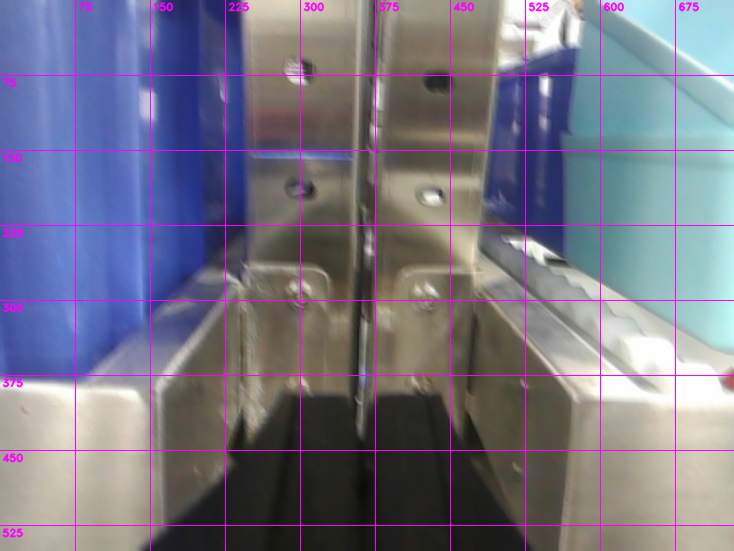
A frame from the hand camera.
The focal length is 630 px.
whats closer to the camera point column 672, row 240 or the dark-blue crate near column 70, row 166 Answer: dark-blue crate near column 70, row 166
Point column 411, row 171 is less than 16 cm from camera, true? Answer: nope
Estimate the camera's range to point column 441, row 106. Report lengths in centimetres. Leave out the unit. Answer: 25.5
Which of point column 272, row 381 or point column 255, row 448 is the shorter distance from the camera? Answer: point column 255, row 448
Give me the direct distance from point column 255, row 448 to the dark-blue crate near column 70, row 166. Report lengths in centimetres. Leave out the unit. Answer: 14.9
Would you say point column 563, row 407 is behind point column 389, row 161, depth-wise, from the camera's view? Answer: nope
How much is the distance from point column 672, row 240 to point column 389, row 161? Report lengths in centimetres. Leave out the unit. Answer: 16.9
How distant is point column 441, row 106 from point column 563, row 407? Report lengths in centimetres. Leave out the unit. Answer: 13.0
